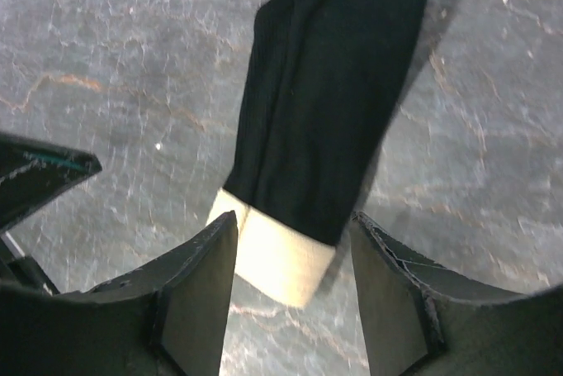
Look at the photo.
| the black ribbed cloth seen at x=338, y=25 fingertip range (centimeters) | 9.9 |
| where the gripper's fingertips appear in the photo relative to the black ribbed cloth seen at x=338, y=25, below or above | below |
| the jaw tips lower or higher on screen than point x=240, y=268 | higher |
